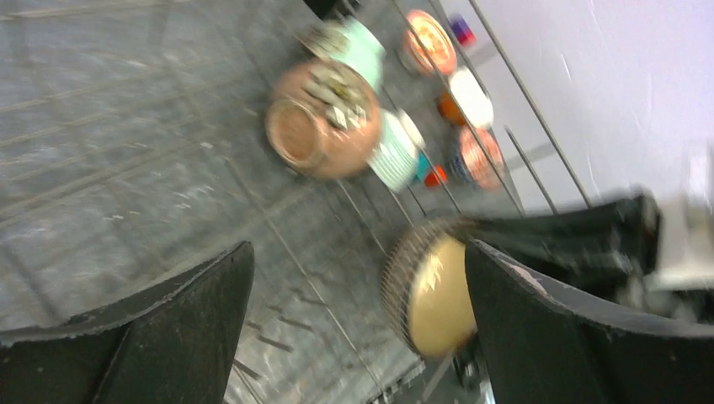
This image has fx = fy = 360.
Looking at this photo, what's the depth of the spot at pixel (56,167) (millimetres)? 320
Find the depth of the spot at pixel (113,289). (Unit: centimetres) 32.1
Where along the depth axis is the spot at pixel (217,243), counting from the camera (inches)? 15.2
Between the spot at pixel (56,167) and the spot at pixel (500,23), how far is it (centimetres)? 78.2
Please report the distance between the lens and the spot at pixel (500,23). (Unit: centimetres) 74.9
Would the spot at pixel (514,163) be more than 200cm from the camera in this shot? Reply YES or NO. NO
